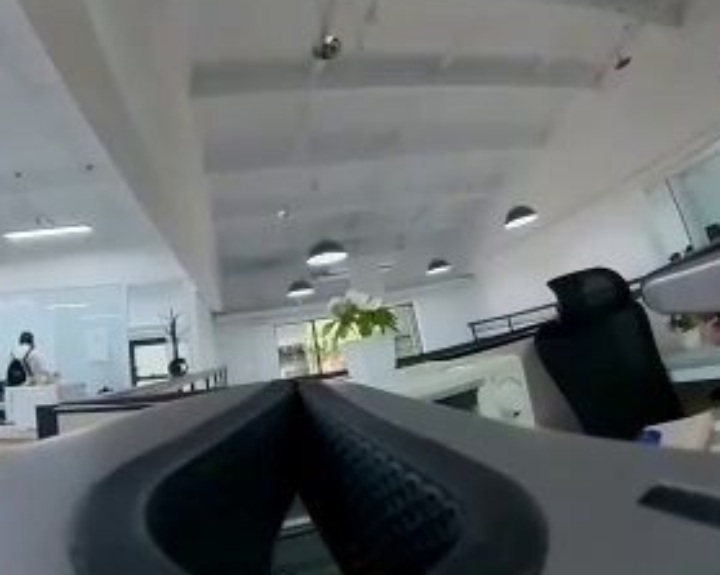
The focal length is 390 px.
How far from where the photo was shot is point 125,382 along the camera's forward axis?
4.643m

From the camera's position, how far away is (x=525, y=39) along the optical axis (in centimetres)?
359.1

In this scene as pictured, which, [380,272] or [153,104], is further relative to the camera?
[380,272]

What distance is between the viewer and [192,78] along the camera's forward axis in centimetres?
312.7

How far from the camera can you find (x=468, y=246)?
23.033 ft

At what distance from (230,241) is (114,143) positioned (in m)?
4.489

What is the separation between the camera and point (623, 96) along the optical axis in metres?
4.605

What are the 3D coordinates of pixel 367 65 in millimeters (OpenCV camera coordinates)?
(139, -2272, 3603)

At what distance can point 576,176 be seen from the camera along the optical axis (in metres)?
5.654

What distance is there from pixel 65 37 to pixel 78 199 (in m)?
4.602

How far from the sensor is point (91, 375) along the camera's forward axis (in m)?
4.455

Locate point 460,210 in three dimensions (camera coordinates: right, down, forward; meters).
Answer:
(1.817, -1.330, 6.862)

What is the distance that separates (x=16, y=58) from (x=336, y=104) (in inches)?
130.09

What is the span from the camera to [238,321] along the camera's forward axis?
6005 millimetres

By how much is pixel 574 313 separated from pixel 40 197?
232.92 inches

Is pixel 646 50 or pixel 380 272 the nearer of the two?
pixel 646 50

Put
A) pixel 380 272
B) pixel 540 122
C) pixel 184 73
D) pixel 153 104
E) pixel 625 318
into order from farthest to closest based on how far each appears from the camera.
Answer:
pixel 380 272
pixel 540 122
pixel 184 73
pixel 153 104
pixel 625 318

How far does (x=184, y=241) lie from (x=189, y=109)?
4.524 ft

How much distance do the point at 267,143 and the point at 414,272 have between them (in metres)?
3.498

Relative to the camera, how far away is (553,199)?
6.008 m

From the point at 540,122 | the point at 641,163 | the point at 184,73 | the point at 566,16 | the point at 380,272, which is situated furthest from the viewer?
the point at 380,272

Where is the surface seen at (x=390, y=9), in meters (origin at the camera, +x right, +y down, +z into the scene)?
(0.348, -2.371, 2.824)
